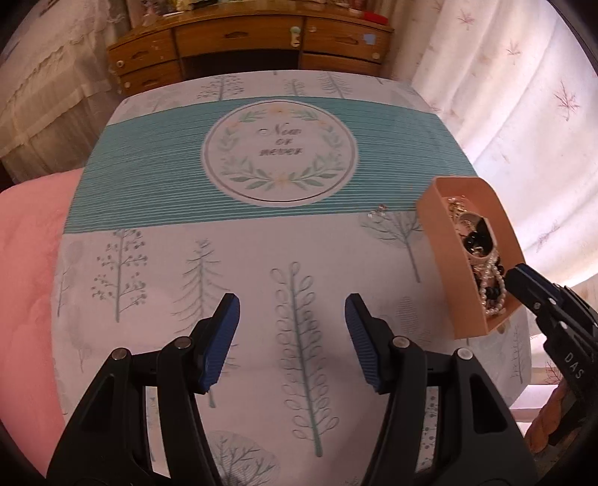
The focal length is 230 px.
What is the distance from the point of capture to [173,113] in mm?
307

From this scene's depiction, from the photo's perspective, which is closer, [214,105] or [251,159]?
[251,159]

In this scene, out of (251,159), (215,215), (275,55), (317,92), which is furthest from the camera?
(275,55)

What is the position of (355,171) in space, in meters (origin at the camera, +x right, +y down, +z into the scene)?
(0.078, -0.079, 0.268)

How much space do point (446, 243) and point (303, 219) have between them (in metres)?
0.16

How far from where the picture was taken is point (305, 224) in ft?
0.76

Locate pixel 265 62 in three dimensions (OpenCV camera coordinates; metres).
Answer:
(-0.108, -0.689, 0.729)

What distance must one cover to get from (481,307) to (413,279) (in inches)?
3.23

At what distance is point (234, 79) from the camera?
0.36 metres

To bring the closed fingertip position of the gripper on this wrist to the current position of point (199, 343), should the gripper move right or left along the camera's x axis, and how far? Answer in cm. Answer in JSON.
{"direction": "left", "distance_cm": 3.4}

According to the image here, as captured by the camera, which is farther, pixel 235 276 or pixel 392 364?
pixel 235 276

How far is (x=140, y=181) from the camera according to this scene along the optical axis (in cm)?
24.5

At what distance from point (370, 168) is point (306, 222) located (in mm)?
118

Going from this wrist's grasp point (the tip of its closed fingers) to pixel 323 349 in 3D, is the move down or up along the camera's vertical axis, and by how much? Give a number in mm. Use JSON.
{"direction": "down", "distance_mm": 65}

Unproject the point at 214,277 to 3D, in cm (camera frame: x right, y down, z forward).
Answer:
(-7.3, 4.0, 20.3)

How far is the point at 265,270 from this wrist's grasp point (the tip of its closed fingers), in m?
0.08

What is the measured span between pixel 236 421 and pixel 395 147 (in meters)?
0.38

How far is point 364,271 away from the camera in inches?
8.44

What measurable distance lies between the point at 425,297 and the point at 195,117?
1.292ft

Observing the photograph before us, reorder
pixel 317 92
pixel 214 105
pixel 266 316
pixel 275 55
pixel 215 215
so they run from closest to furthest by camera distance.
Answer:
pixel 266 316 < pixel 215 215 < pixel 214 105 < pixel 317 92 < pixel 275 55

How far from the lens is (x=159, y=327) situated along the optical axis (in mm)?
177

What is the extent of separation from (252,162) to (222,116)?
11.7 centimetres

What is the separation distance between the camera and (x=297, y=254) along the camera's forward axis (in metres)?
0.22

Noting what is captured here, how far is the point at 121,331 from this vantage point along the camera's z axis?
16.9cm

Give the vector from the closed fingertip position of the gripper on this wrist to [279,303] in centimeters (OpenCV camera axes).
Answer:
(-1.2, 2.6, 6.7)

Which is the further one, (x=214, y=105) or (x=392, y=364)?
(x=214, y=105)

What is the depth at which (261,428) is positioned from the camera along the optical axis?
146mm
